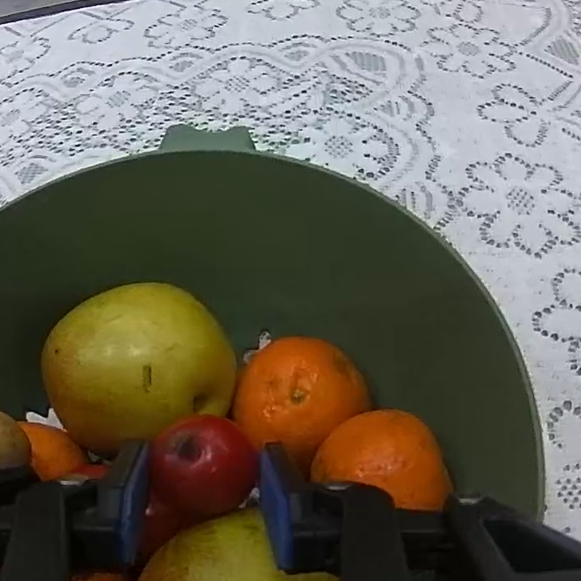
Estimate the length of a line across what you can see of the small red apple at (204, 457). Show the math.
Real size ≈ 2.6 cm
Edges: (204, 415), (204, 520)
Size in the image = 520 - 415 = 105 px
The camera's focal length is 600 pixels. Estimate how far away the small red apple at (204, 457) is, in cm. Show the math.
Distance = focal length × real size / size in the image = 600 × 2.6 / 105 = 14.9 cm
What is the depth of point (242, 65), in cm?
36.0
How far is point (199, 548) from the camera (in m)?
0.145
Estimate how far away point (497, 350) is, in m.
0.137
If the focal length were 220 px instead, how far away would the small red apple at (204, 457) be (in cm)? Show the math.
Distance = focal length × real size / size in the image = 220 × 2.6 / 105 = 5.4 cm
